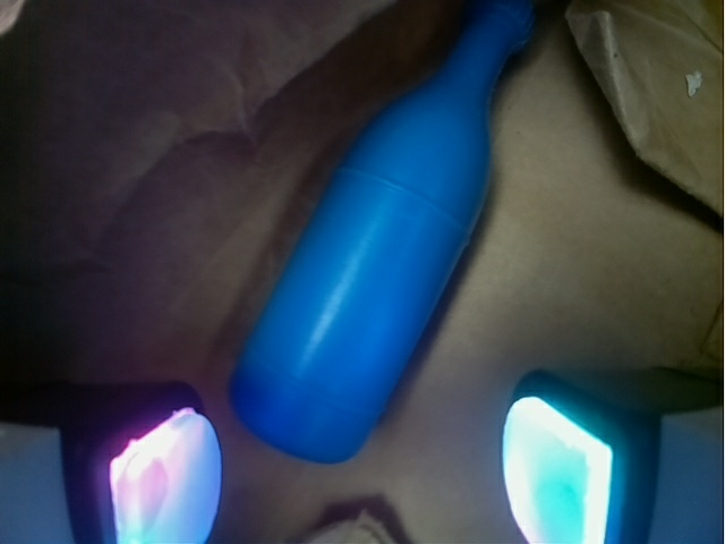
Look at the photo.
> Distance between the spot at pixel column 525, row 128 and the blue bottle at pixel column 369, row 261 please
Tell me briefly.
About 2.2 inches.
> Estimate the distance between the camera and the blue bottle at pixel column 369, row 261. Tell me briefly.
Roughly 2.9 inches from the viewpoint.
> Estimate how far from the lens the spot at pixel column 355, row 450 is. Tell me briefly.
3.0 inches, roughly.
> distance camera the spot at pixel column 261, row 527
Tell me briefly.
The depth is 3.7 inches.
> How far are the spot at pixel column 273, row 230 and the spot at pixel column 502, row 243 from each other? Tell me briefly.
Estimated: 2.2 inches.
> From where this photo was taken, how far away is the spot at pixel column 525, row 128? Tell me briefly.
Estimated at 3.7 inches.
> Distance of the spot at pixel column 448, row 172 from the lens? Tell me briefly.
Somewhere near 2.9 inches.
